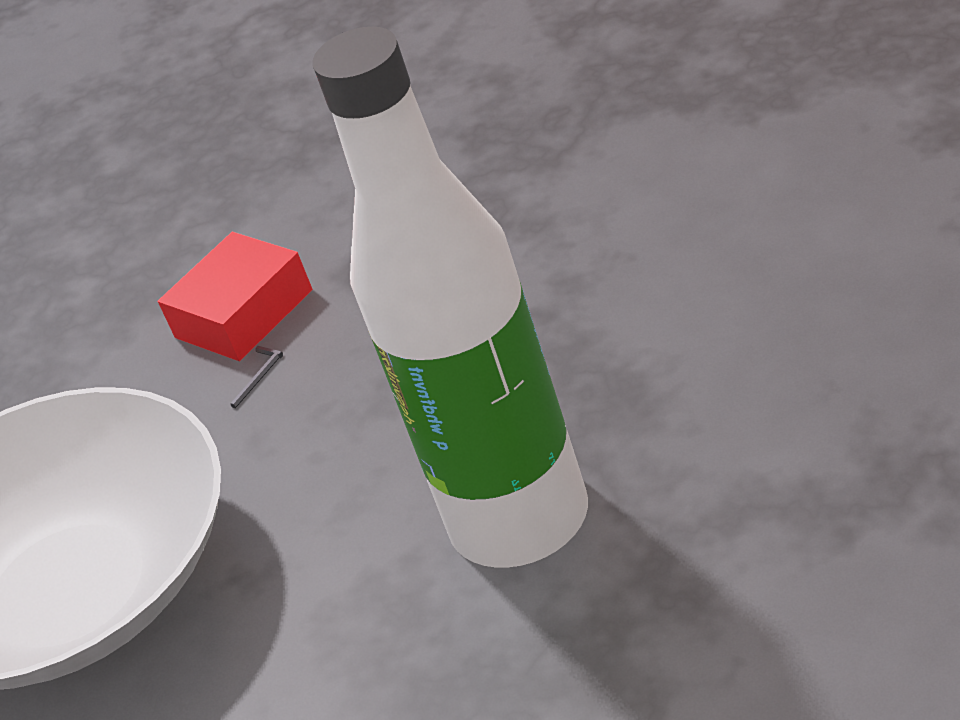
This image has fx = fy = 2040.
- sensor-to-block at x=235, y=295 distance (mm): 963
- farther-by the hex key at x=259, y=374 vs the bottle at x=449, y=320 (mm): 213
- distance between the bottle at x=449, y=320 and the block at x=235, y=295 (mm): 251
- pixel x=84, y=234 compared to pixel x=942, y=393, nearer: pixel x=942, y=393
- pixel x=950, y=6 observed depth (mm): 1030
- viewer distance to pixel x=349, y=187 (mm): 1048
